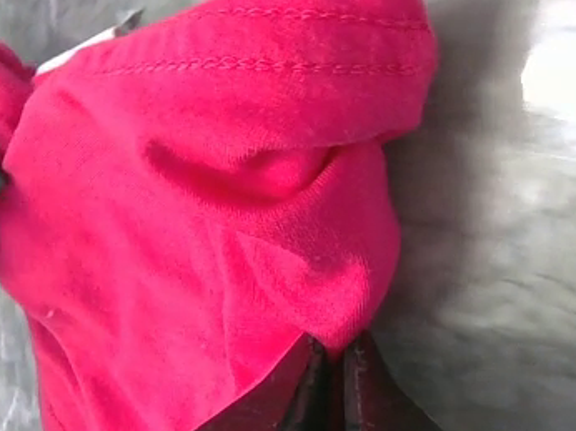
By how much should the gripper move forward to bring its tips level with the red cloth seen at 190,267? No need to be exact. 0.02 m more.
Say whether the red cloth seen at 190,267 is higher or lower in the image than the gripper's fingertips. In the image, the red cloth seen at 190,267 appears higher than the gripper's fingertips.
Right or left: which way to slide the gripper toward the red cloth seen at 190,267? Left!
